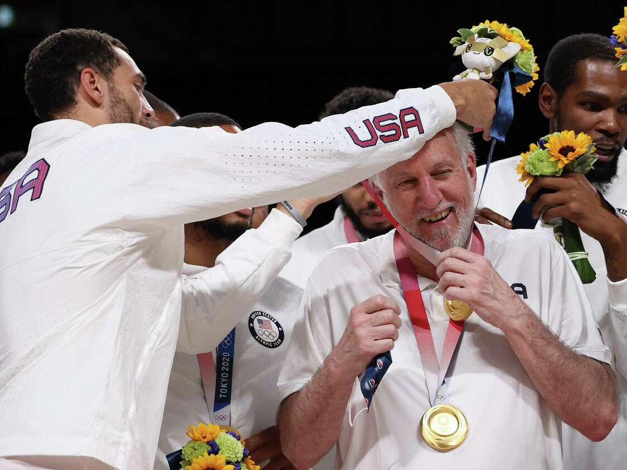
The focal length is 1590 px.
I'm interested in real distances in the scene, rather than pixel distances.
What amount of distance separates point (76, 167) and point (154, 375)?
63cm

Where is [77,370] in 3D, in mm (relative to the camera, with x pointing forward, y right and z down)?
(4091, -608, 348)

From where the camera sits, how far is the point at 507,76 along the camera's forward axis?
211 inches

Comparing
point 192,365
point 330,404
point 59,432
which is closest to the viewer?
point 59,432

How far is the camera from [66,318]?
420cm

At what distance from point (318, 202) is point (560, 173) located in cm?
89

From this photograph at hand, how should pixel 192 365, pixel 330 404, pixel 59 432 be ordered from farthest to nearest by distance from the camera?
1. pixel 192 365
2. pixel 330 404
3. pixel 59 432

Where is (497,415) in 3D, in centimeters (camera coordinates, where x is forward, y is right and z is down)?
(475, 55, 54)

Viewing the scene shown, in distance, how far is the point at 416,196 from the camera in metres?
5.39

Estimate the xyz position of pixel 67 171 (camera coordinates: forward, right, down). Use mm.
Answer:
(4533, -701, -182)

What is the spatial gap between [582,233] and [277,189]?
285cm

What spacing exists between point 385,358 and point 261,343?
1.58 m

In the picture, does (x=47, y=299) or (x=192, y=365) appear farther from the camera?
(x=192, y=365)

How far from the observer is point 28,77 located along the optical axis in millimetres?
5600

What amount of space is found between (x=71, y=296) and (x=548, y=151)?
228 cm

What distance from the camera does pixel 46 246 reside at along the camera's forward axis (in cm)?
431

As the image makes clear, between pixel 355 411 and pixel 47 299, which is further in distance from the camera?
pixel 355 411

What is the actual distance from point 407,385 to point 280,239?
2.53 ft

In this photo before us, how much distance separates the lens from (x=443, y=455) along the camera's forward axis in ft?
15.4

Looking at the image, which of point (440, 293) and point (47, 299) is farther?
point (440, 293)

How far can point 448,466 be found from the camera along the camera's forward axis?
4.65 metres

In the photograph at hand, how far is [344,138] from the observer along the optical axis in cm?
455

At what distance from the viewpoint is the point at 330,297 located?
5441mm
